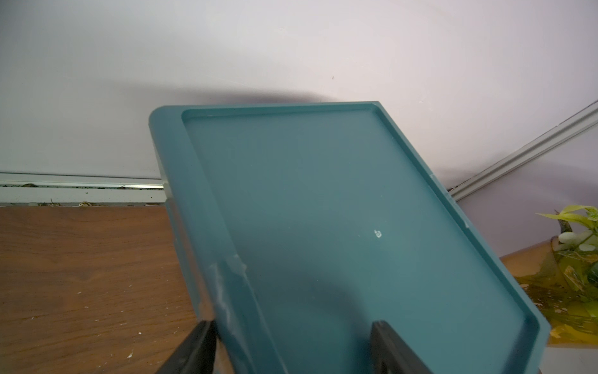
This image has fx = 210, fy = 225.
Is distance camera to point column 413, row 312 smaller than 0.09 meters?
no
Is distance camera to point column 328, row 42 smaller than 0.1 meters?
no
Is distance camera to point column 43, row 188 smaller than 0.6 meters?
yes
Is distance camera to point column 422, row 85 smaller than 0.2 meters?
no
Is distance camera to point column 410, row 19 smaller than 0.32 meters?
yes
